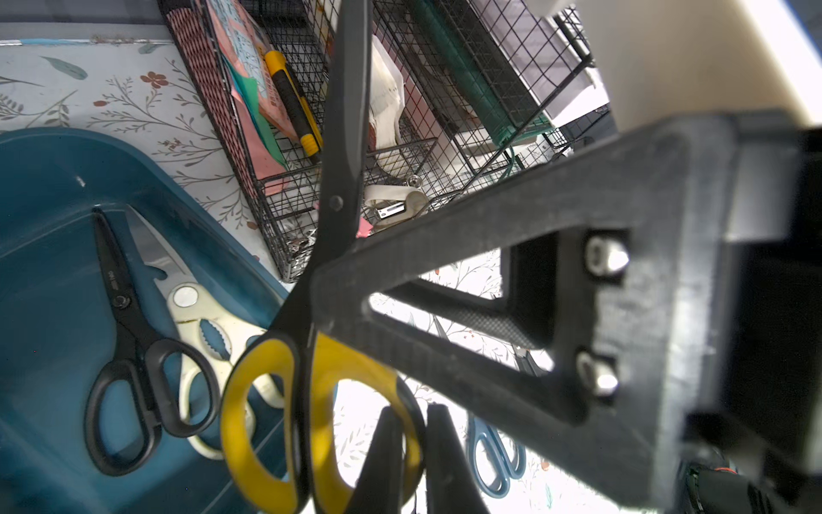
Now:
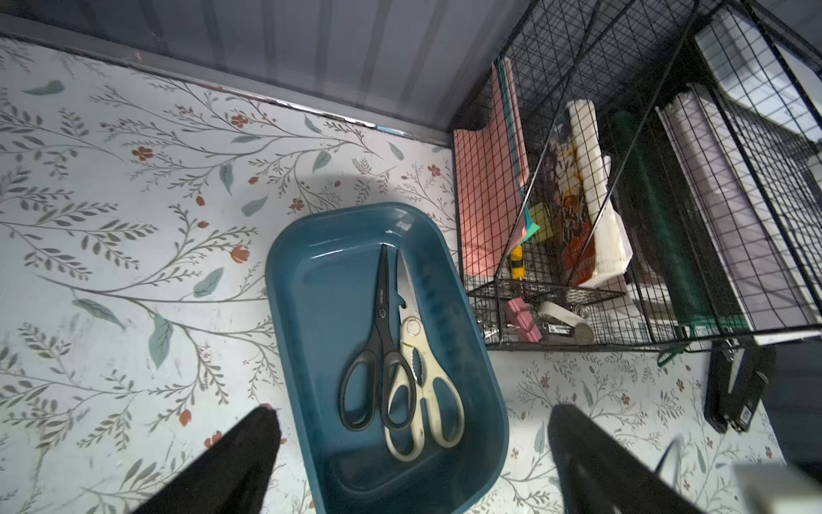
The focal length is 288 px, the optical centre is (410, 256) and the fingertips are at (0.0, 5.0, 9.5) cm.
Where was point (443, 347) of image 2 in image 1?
[246, 298]
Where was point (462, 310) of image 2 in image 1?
[229, 248]
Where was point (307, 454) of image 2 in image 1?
out of view
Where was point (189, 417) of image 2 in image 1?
out of view
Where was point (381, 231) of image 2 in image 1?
[73, 191]
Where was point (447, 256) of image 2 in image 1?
[170, 187]
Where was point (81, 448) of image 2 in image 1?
out of view
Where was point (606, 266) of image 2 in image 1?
[378, 104]
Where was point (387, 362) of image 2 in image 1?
[152, 360]
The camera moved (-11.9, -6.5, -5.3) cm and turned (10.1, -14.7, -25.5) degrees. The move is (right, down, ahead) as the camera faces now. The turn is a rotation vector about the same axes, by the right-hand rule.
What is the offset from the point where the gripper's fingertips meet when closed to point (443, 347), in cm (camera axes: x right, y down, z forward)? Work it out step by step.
Match in image 1: (246, 298)
Lens distortion: small
Without the rotation = (246, 298) rotated by (-10.1, 14.7, 25.5) degrees = (317, 289)
Parallax in x = 317 − 443 = -126 px
Pixels from centre = 317 − 410 = -93 px
Depth = (focal length × move right − pixels from centre × move ahead) ÷ parallax = (288 × (-11.9) − (-93) × (-5.3)) ÷ (-126) = (-3427.2 − 492.9) ÷ (-126) = -3920.1 ÷ (-126) = 31.1 cm
Right of the camera ≈ 3.6 cm
Down from the camera ≈ 9.2 cm
From the fingertips = (right, down, depth) − fingertips = (3.6, 9.2, 31.1) − (0.0, 5.0, 9.5) = (3.6, 4.2, 21.6) cm
Would the fingertips close on that exact spot? no
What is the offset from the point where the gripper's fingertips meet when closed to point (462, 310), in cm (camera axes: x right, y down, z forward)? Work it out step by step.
Match in image 1: (229, 248)
Lens distortion: small
Without the rotation = (229, 248) rotated by (-10.1, 14.7, 25.5) degrees = (326, 242)
Parallax in x = 326 − 462 = -136 px
Pixels from centre = 326 − 410 = -84 px
Depth = (focal length × move right − pixels from centre × move ahead) ÷ parallax = (288 × (-11.9) − (-84) × (-5.3)) ÷ (-136) = (-3427.2 − 445.2) ÷ (-136) = -3872.4 ÷ (-136) = 28.5 cm
Right of the camera ≈ 5.1 cm
Down from the camera ≈ 5.0 cm
From the fingertips = (right, down, depth) − fingertips = (5.1, 5.0, 28.5) − (0.0, 5.0, 9.5) = (5.1, 0.0, 19.0) cm
Would the fingertips close on that exact spot? no
